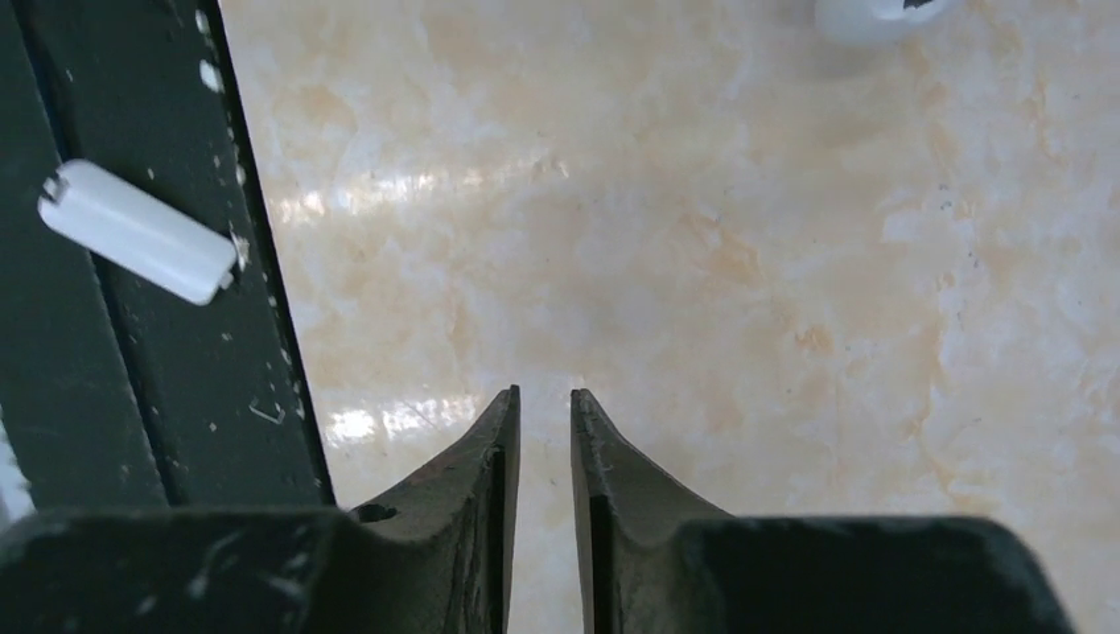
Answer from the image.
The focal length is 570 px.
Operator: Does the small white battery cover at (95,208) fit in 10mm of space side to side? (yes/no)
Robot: no
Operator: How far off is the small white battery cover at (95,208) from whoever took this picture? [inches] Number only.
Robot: 7.9
